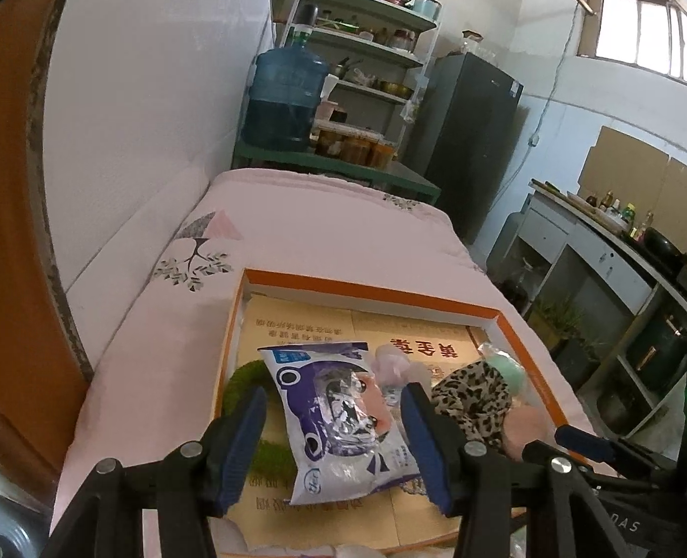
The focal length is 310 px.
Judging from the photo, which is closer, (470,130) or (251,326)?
(251,326)

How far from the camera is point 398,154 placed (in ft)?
7.457

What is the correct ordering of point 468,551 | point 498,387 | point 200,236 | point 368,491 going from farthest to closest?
1. point 200,236
2. point 498,387
3. point 368,491
4. point 468,551

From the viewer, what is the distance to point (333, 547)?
12.1 cm

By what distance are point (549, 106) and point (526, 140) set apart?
0.376 m

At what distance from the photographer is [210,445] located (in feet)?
0.232

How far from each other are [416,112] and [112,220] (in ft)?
7.399

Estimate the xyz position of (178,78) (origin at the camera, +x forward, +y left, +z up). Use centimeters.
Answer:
(26.1, 18.8, 24.1)

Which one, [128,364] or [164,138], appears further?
[164,138]

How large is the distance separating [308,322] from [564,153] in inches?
90.00

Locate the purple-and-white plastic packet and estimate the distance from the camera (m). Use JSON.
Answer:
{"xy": [339, 421], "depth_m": 0.146}

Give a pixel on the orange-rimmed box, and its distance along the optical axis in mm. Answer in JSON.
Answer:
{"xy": [369, 289], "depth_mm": 298}

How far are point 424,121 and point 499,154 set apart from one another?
664 mm

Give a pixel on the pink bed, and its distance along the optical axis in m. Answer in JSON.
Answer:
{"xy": [319, 227], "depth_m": 0.477}

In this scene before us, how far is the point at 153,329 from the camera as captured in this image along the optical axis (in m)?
0.219

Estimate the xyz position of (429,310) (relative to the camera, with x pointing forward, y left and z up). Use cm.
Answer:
(32.2, -9.3, -3.3)

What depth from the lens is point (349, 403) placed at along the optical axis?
0.158 meters

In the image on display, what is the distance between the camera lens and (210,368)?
0.676 feet

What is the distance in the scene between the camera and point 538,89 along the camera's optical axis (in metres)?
1.726

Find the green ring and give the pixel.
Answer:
[245, 381]

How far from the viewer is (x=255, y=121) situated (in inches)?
38.66
